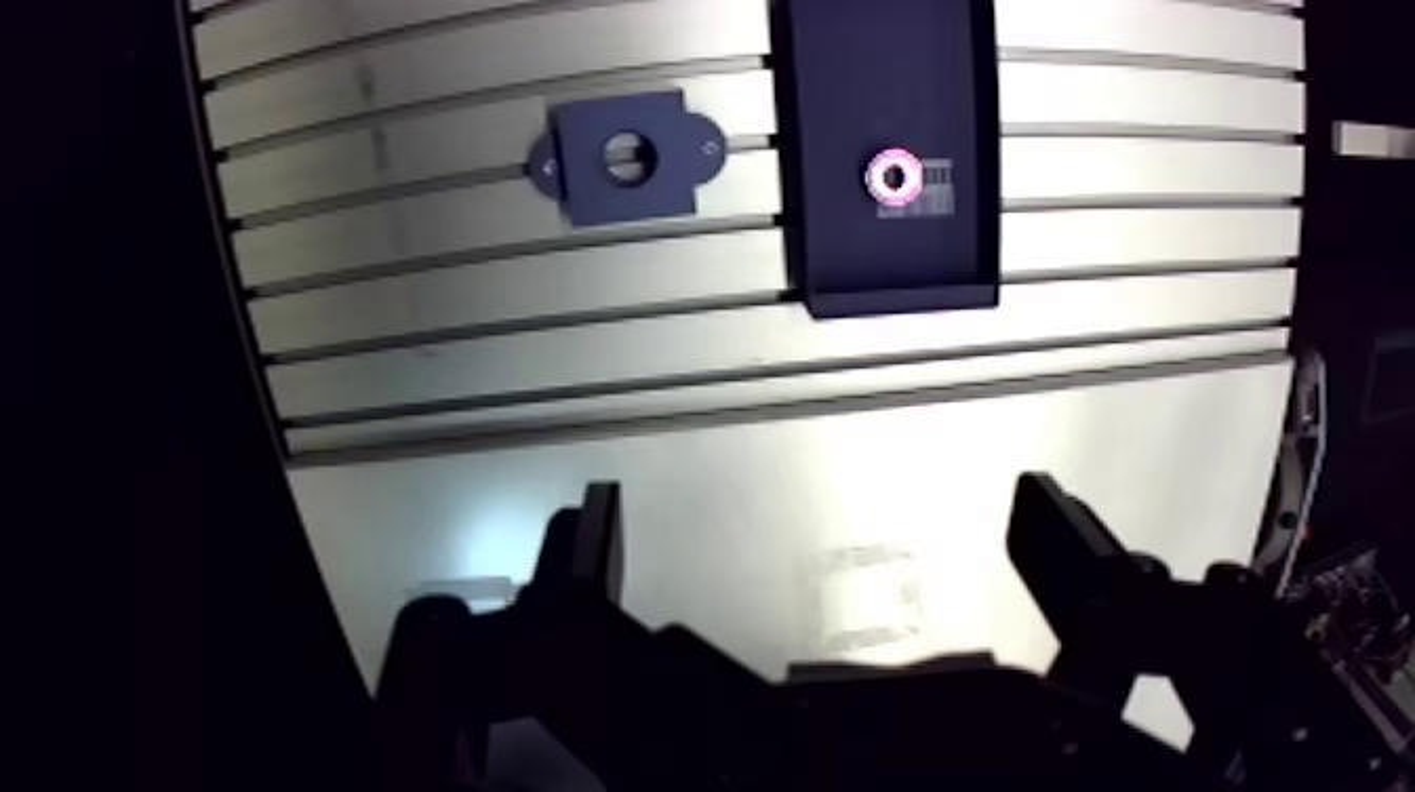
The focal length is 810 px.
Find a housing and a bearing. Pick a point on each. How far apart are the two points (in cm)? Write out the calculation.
Housing: at (578, 182), depth ≈ 45.8 cm
Bearing: at (895, 175), depth ≈ 47.5 cm
Difference in the image plane ≈ 19.4 cm
Depth difference = 47.5 − 45.8 = 1.7 cm
Distance = √(difference in the image plane² + depth difference²) = √(19.4² + 1.7²) = 19.5 cm
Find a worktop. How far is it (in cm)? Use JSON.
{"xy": [630, 453], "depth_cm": 54.1}
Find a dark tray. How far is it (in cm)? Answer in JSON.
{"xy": [885, 270], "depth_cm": 49.9}
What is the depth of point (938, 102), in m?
0.457
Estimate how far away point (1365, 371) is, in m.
1.563
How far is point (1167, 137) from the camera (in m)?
0.467
